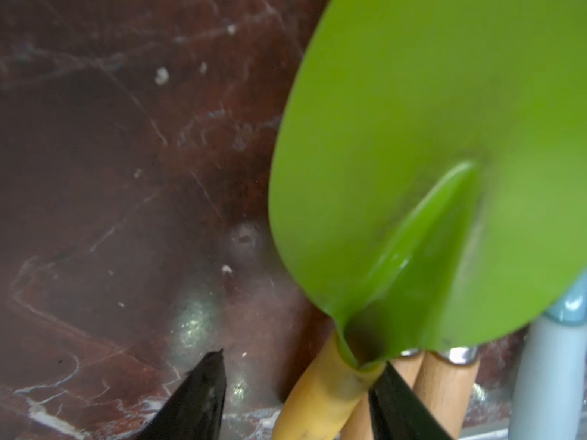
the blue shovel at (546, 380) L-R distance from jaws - 12 centimeters right.
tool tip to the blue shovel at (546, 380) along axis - 1 centimeter.
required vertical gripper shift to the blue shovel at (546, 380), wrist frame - 3 centimeters down.
